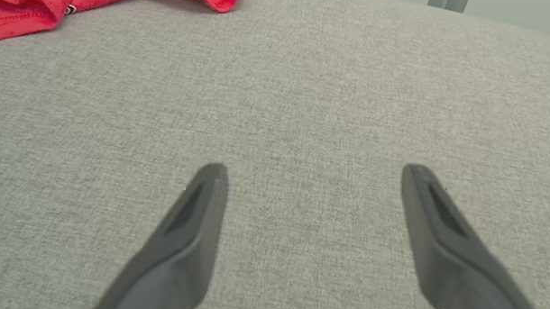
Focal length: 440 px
Find the distance between pixel [200, 214] and the camera.
A) 0.09m B) 0.17m

A)

In this picture, how far from the camera is pixel [328, 255]?
A) 0.04m B) 0.11m C) 0.19m D) 0.07m

C)

Work out which of pixel [301, 109] and pixel [80, 149] is closer to the camera.
A) pixel [301, 109] B) pixel [80, 149]

B)

